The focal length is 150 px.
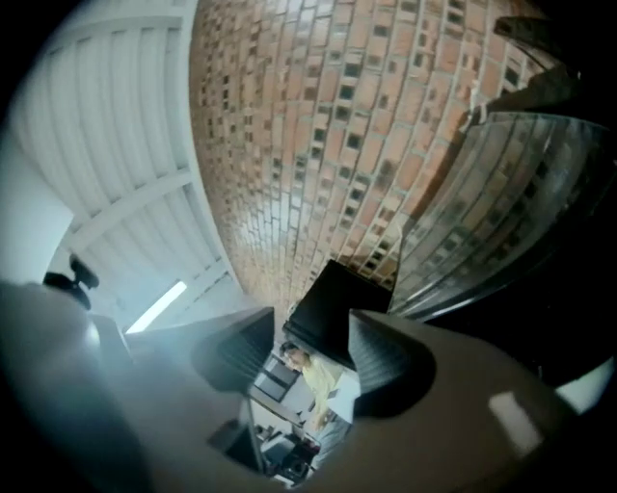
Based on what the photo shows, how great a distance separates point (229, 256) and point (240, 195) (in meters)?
1.149

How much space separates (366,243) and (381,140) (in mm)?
372

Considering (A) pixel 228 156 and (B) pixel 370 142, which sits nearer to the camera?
(B) pixel 370 142

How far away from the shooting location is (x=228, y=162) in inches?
28.29

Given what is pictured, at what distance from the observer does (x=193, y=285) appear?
6.455 ft

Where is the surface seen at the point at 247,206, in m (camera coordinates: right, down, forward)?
(-0.397, -0.232, 0.865)

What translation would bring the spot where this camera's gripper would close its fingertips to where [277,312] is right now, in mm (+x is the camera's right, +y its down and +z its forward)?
(-491, 999, 1945)

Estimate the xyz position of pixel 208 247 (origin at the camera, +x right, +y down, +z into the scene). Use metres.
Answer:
(-1.567, 0.075, 1.988)

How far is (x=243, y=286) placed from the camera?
2.272m

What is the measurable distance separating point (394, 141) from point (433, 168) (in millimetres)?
132

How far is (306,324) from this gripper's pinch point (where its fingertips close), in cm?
44.8

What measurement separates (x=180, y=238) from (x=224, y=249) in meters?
0.604

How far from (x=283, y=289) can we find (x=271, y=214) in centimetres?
81.4

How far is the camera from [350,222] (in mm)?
555

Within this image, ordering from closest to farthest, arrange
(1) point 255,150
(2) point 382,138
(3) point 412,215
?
(2) point 382,138
(3) point 412,215
(1) point 255,150

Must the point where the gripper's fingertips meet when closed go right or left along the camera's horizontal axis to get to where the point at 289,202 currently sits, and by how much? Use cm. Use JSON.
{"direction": "left", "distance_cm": 8.8}

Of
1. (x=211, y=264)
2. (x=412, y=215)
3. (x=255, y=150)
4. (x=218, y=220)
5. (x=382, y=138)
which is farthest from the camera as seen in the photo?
(x=211, y=264)

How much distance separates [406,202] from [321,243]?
412 mm

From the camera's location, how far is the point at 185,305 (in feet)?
6.392

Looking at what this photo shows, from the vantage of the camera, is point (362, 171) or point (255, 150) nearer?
point (362, 171)

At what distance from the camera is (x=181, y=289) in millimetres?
1303

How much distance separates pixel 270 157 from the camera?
1.850 feet

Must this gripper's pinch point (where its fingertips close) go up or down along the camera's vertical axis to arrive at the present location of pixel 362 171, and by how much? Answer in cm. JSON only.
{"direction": "up", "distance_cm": 28.0}

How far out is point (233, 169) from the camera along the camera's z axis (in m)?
0.734

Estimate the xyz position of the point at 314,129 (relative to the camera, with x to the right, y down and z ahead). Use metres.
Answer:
(0.016, -0.377, 0.411)

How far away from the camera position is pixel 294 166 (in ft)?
1.751

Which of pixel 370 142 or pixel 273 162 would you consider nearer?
pixel 370 142
